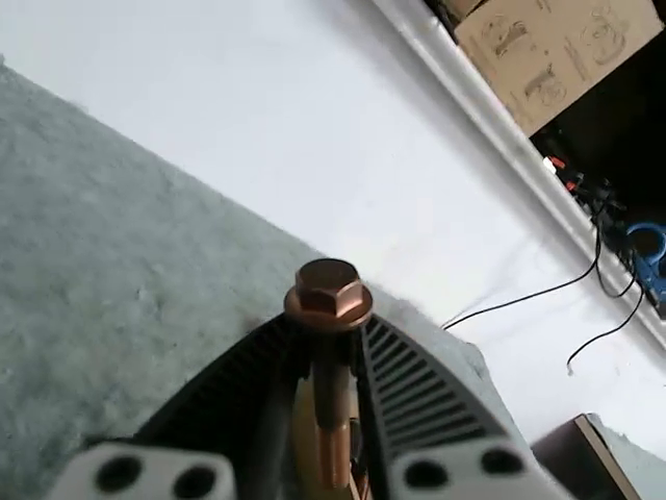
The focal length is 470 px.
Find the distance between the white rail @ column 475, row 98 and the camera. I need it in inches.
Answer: 18.2
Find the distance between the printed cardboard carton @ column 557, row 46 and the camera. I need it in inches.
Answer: 17.6
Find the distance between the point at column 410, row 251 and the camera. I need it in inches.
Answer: 24.5
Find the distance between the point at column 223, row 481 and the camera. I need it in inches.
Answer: 2.8
